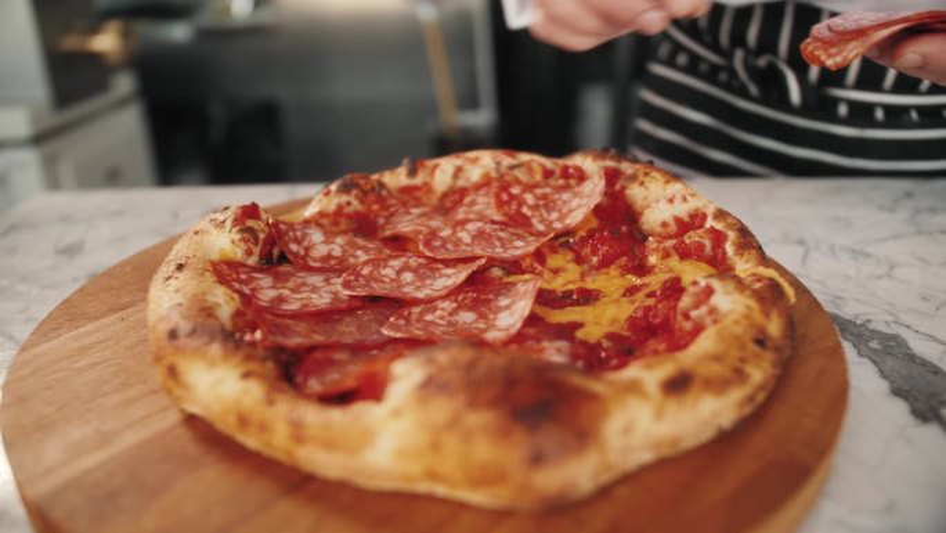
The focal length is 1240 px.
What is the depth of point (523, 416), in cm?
49.1
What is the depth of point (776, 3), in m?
0.829
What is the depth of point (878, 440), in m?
0.554
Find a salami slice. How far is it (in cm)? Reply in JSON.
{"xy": [469, 313], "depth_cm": 60.3}
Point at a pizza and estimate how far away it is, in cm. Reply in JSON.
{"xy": [475, 328], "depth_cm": 58.6}
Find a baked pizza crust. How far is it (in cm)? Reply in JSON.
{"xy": [469, 384], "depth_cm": 50.5}
